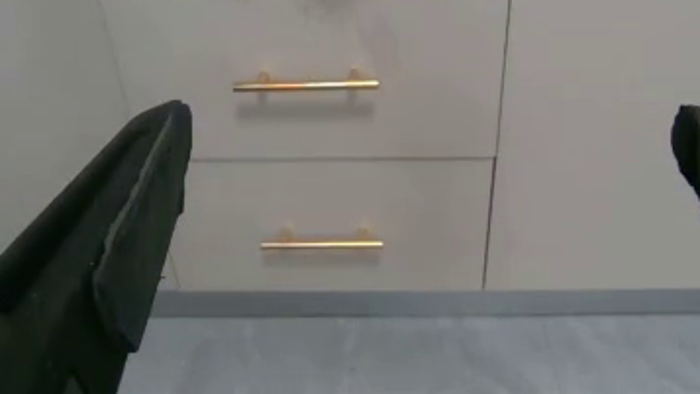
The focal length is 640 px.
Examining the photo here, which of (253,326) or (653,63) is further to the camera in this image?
(253,326)

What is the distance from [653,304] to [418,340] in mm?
334

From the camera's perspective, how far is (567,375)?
855 mm

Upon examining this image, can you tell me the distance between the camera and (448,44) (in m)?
0.66

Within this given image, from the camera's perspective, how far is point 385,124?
729mm

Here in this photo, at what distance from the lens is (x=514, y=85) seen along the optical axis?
690 millimetres

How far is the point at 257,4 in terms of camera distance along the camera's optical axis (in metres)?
0.64

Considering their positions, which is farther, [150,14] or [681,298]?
[681,298]

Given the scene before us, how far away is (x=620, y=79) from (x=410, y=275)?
380 millimetres

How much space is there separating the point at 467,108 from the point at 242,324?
0.45m

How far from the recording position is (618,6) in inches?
24.69

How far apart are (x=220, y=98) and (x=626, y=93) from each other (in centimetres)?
45.1

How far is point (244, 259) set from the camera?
2.916 ft

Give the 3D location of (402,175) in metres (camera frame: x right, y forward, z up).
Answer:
(0.064, 0.771, 0.027)

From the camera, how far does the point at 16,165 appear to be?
2.593 ft

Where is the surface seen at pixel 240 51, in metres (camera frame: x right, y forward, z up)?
(-0.114, 0.671, 0.153)

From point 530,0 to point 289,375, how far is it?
1.865 feet

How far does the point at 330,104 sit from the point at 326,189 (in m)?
0.12

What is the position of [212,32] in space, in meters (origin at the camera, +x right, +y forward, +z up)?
(-0.140, 0.655, 0.170)

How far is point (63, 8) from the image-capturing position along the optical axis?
0.64 meters

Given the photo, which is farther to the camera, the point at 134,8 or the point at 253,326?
the point at 253,326
